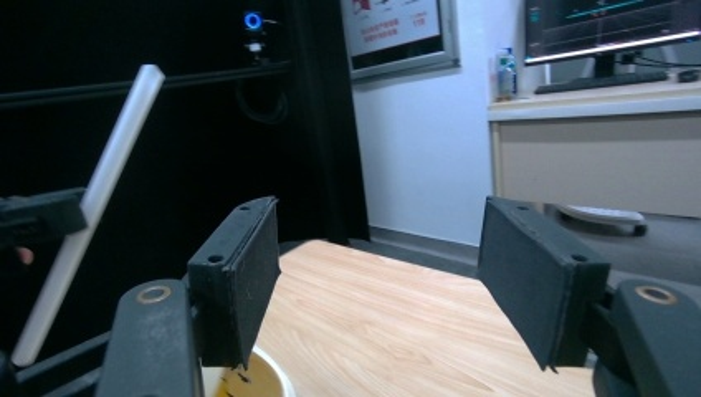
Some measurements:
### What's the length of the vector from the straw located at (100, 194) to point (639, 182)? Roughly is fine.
About 147 centimeters.

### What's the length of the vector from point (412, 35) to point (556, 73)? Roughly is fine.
About 76 centimeters.

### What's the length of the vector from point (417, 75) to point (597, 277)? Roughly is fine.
About 166 centimeters.

